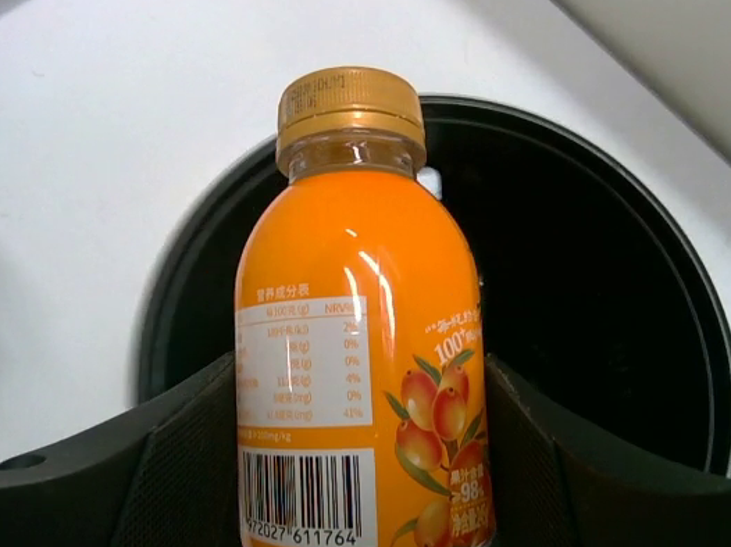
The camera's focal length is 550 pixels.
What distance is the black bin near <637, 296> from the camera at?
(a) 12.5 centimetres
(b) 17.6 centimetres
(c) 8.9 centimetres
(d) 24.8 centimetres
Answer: (d) 24.8 centimetres
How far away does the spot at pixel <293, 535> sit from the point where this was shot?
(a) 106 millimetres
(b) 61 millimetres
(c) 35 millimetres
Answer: (a) 106 millimetres
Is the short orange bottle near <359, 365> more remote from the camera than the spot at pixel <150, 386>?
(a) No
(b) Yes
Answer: (a) No
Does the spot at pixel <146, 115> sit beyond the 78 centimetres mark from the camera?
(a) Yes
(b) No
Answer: (b) No
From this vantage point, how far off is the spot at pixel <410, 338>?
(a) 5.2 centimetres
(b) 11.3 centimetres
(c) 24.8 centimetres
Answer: (b) 11.3 centimetres
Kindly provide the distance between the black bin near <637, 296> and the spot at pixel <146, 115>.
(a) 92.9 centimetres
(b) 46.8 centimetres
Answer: (b) 46.8 centimetres
